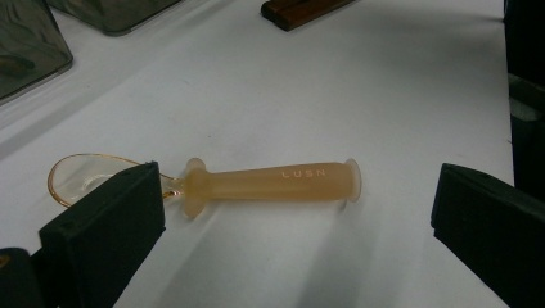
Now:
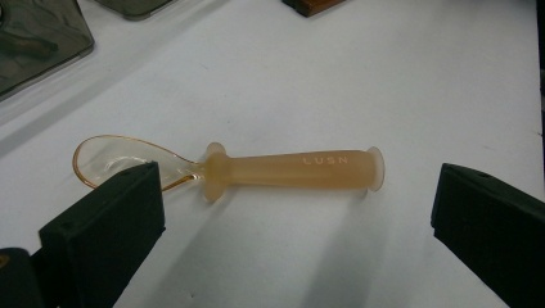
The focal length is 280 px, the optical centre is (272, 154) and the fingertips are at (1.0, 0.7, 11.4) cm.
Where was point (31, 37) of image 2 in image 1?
[7, 55]
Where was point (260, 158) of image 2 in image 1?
[239, 173]
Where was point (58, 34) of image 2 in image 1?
[35, 50]
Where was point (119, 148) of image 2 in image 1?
[97, 166]
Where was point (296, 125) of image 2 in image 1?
[276, 138]
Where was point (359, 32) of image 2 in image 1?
[338, 46]
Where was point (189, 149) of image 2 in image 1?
[169, 165]
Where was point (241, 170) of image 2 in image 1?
[221, 185]
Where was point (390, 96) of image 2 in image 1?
[368, 108]
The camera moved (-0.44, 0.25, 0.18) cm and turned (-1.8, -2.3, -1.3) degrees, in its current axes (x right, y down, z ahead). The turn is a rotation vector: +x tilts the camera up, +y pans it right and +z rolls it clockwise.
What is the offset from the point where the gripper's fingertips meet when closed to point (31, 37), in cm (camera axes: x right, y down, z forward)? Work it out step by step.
In image 1: (7, 55)
Lens distortion: small
Corrected for the turn = (7, 55) rotated by (1.8, 2.3, 1.3) degrees = (27, 43)
Shift in y = 43 − 37 = 6 px, too small to triangulate
Estimated depth ≈ 13.8 cm
Right of the camera = (x − centre x) × depth ÷ focal length = (31 − 272) × 13.8 ÷ 280 = -11.9 cm
Down from the camera = (y − centre y) × depth ÷ focal length = (37 − 154) × 13.8 ÷ 280 = -5.8 cm
From the fingertips = (right, down, depth) − fingertips = (-11.9, -5.8, 13.8) − (1.0, 0.7, 11.4) = (-12.9, -6.5, 2.4) cm
Would the fingertips close on that exact spot? no
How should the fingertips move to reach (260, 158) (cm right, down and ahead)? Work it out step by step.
In image 1: (239, 173)
Lens distortion: small
Corrected for the turn = (239, 173) rotated by (1.8, 2.3, 1.3) degrees = (250, 163)
Shift in x = 250 − 260 = -10 px
Pixels from centre = 250 − 272 = -22 px
Depth = (focal length × move right − pixels from centre × move ahead) ÷ shift = (280 × (-0.44) − (-22) × 0.18) ÷ (-10) = (-123.2 − (-3.96)) ÷ (-10) = -119.24 ÷ (-10) = 11.9 cm
Right of the camera = (x − centre x) × depth ÷ focal length = (260 − 272) × 11.9 ÷ 280 = -0.5 cm
Down from the camera = (y − centre y) × depth ÷ focal length = (158 − 154) × 11.9 ÷ 280 = 0.2 cm
From the fingertips = (right, down, depth) − fingertips = (-0.5, 0.2, 11.9) − (1.0, 0.7, 11.4) = (-1.5, -0.5, 0.5) cm
Would the fingertips close on that exact spot? maybe
